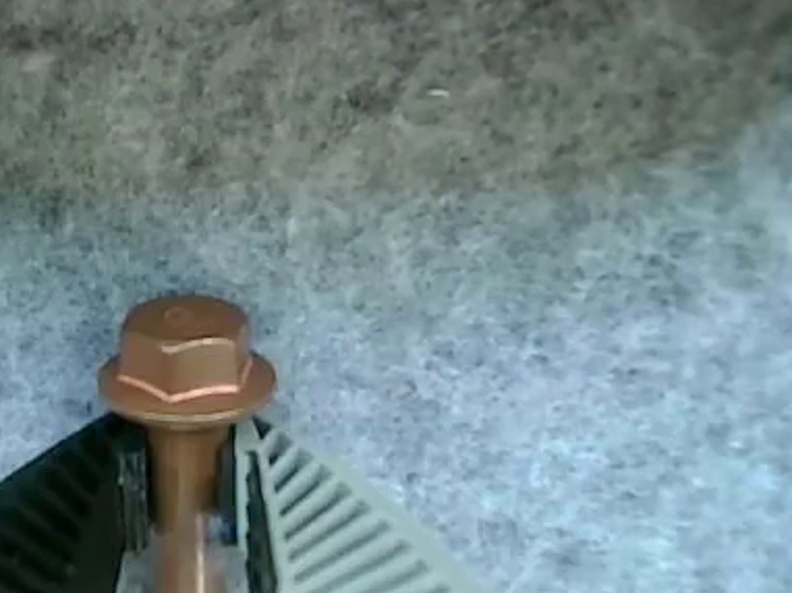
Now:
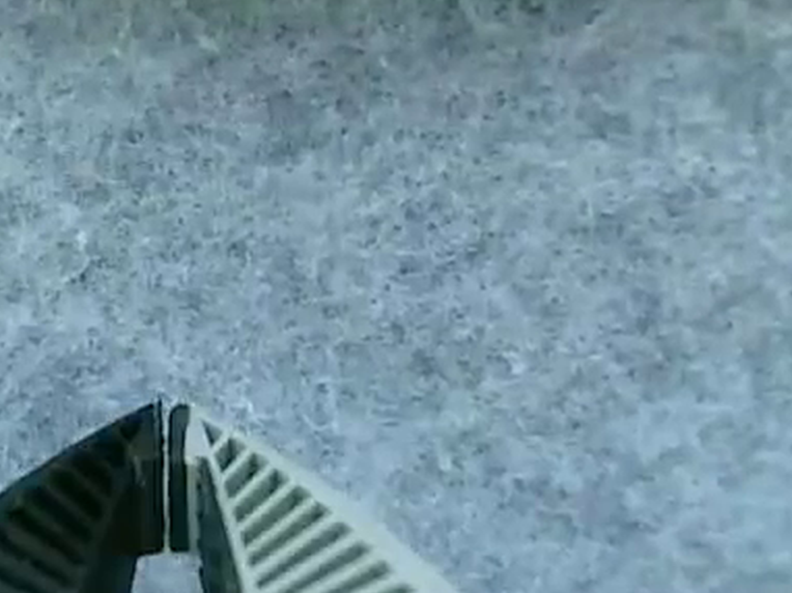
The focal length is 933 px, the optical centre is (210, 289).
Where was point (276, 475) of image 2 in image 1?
on the gripper
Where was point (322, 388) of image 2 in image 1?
out of view
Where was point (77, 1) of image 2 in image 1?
out of view
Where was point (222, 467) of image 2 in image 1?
on the gripper
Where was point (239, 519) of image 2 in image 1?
on the gripper
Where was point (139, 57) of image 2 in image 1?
out of view
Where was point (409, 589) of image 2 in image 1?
on the gripper
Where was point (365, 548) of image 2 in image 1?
on the gripper
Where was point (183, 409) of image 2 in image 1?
out of view
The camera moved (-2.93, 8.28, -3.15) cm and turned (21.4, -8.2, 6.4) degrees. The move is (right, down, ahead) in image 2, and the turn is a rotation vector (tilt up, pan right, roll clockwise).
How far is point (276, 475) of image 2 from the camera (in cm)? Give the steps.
Same point in image 1: it moves with the camera, so can't triangulate
Depth ≈ 10.8 cm
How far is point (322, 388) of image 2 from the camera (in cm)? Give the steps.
Same point in image 1: out of view, so can't triangulate
Depth ≈ 13.3 cm
